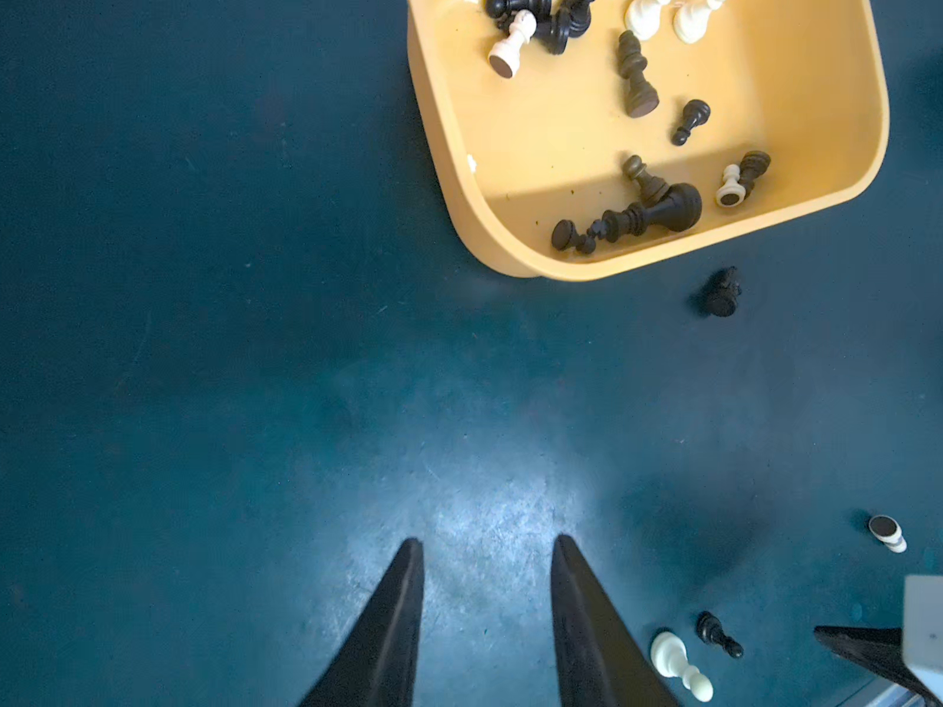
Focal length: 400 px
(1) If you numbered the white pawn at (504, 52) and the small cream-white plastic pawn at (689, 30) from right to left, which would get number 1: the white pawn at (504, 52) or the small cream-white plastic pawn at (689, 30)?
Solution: the small cream-white plastic pawn
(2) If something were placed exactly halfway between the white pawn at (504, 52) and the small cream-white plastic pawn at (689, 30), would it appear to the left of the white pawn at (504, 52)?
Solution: no
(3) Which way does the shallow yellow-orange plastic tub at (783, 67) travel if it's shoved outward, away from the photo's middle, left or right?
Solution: right
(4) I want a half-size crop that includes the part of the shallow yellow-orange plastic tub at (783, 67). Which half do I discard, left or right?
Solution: left
